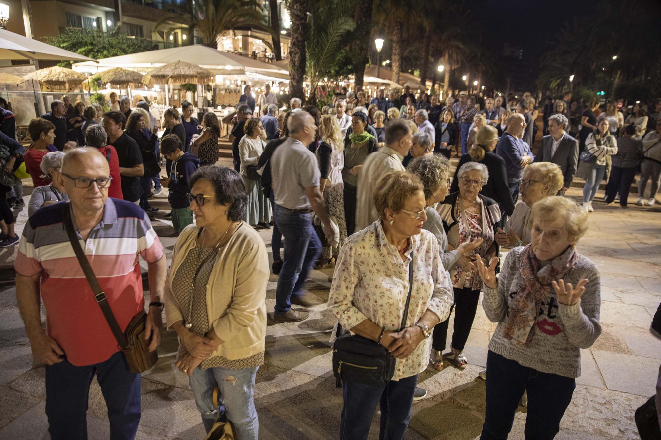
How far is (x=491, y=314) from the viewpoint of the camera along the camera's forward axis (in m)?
2.40

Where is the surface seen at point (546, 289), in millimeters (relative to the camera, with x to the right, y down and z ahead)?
(1102, 353, 2225)

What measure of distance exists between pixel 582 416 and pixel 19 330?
492cm

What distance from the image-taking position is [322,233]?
588cm

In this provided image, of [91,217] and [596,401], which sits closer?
[91,217]

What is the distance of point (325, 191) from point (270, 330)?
2123mm

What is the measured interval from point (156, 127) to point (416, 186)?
8391 mm

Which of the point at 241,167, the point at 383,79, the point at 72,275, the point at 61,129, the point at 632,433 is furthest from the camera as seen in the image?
the point at 383,79

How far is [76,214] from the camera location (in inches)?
84.9

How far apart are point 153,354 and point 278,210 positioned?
83.1 inches

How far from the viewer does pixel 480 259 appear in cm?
233

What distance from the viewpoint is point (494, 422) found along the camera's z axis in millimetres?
2414

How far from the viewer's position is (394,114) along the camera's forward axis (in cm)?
921

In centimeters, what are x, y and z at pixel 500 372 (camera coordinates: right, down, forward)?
(92, 83, 237)

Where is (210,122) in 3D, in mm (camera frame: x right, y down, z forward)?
(-1893, -1541, 6902)

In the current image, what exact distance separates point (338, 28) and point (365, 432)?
1378cm

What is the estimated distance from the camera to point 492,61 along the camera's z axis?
58500mm

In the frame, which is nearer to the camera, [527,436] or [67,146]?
[527,436]

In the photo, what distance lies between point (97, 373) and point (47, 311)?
417 mm

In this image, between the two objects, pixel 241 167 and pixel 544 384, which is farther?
pixel 241 167

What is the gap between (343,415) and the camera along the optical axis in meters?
2.46

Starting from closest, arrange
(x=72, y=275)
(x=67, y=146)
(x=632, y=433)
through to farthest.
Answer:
1. (x=72, y=275)
2. (x=632, y=433)
3. (x=67, y=146)

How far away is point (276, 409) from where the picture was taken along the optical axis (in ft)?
10.5
